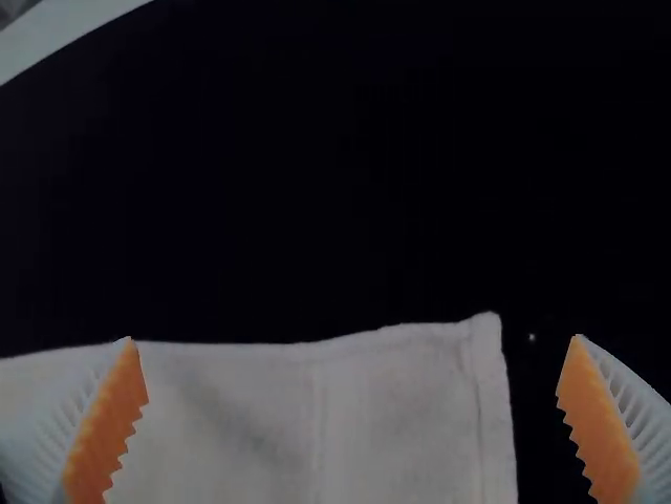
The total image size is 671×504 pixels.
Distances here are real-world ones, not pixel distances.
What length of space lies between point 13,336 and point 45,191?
0.410 ft

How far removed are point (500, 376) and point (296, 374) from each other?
0.295ft

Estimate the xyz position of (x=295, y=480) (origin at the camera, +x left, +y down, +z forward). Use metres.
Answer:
(0.020, 0.092, 0.230)

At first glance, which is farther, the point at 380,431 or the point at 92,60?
the point at 92,60

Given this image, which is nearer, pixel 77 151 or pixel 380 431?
pixel 380 431

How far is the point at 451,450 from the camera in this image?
0.212 meters

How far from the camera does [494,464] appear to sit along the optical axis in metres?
0.203

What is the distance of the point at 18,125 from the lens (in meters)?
0.496

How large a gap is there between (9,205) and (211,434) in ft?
1.039

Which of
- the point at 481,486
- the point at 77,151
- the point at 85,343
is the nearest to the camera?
the point at 481,486

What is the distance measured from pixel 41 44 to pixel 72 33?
0.087m

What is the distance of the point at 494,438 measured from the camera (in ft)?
0.681

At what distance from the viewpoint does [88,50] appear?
50.0cm

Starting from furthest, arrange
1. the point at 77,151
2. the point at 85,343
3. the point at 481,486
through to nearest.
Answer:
the point at 77,151 > the point at 85,343 > the point at 481,486

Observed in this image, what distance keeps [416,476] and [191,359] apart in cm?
12.8

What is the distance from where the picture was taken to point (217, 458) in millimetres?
248

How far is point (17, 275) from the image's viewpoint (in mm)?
376

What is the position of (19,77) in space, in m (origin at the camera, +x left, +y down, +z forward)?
(0.398, -0.228, 0.566)

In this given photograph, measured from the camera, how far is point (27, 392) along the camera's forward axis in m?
0.318

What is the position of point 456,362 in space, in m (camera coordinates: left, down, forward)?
(-0.046, 0.040, 0.228)

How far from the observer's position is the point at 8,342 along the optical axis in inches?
13.69

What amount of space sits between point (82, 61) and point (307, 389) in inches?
17.04

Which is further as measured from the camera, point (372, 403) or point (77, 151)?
point (77, 151)
